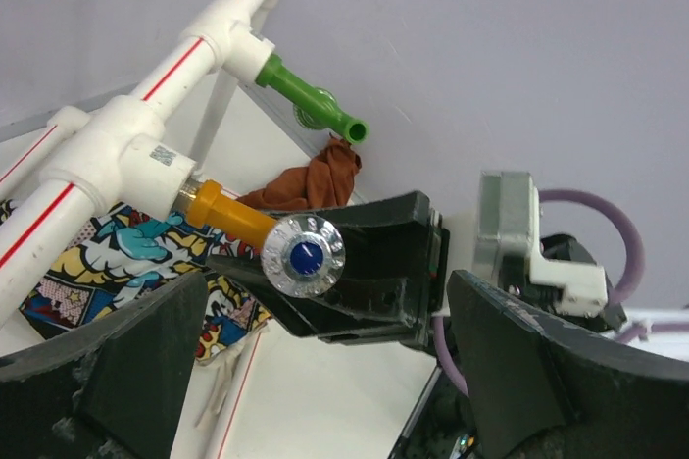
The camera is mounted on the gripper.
How far would I have to move to get from the green faucet near [320, 115] to the blue cap near [306, 258] in a straight line?
Answer: About 18.5 centimetres.
Do you know how wide the blue cap is?
Answer: About 1.5 centimetres.
Compare the depth of the blue cap and the green faucet; which is closer to the camera?
Answer: The blue cap.
